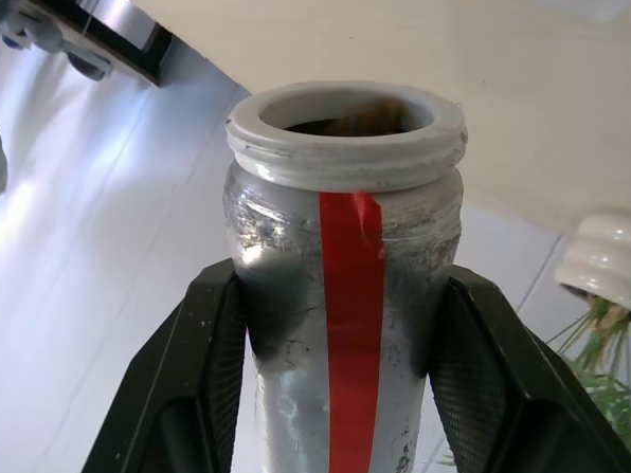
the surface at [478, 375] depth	6.8 cm
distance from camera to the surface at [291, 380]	8.3 cm
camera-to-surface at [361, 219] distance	6.4 cm
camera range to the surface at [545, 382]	6.1 cm
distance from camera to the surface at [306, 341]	7.6 cm
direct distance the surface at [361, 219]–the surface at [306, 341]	2.6 cm
